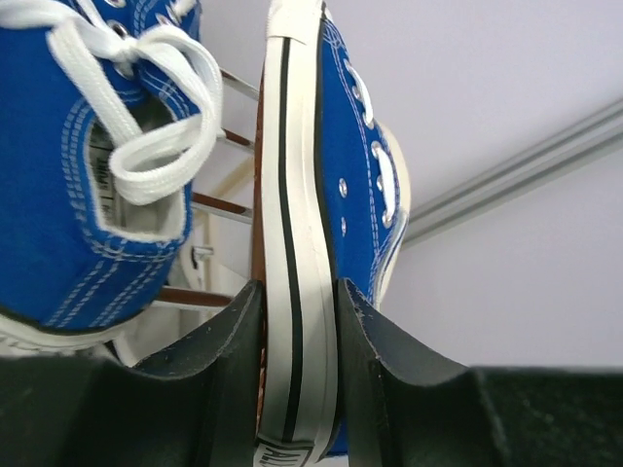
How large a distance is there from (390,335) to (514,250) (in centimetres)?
36.5

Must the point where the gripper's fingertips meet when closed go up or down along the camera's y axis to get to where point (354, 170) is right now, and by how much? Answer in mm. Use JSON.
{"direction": "up", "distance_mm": 49}

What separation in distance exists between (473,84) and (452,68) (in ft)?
0.093

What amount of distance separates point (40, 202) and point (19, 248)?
13mm

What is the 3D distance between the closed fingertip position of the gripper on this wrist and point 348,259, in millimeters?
24

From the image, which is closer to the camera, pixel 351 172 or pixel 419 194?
pixel 351 172

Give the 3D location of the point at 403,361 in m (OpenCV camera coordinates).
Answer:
(0.018, 0.025, 0.075)

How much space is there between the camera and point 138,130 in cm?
12.1

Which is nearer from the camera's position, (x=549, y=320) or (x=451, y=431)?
(x=451, y=431)

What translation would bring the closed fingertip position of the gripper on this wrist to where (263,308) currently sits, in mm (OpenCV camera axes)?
(-11, 3, -28)

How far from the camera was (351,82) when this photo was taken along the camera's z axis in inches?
6.80

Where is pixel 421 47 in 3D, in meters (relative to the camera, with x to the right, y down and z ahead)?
(0.101, -0.175, 0.349)

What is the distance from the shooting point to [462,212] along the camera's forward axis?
459 millimetres

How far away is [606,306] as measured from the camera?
1.029ft

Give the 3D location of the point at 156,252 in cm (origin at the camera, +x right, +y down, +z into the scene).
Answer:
(-3.8, 0.4, 9.4)

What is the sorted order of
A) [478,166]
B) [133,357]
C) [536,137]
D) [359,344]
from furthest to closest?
[478,166] → [536,137] → [133,357] → [359,344]

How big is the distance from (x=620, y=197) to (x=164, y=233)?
0.418 m

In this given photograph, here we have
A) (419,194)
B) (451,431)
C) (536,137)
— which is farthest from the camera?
(419,194)

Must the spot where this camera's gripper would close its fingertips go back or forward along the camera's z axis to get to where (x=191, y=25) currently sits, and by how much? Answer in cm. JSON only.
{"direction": "forward", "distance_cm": 5.1}

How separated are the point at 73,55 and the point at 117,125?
0.075 feet

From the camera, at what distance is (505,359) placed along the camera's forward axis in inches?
13.79

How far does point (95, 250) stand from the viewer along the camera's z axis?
0.089 m

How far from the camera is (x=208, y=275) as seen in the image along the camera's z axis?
393 millimetres

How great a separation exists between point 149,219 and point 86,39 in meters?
0.070

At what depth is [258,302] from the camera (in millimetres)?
117

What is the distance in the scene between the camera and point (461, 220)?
1.524 ft

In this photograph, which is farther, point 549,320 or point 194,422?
point 549,320
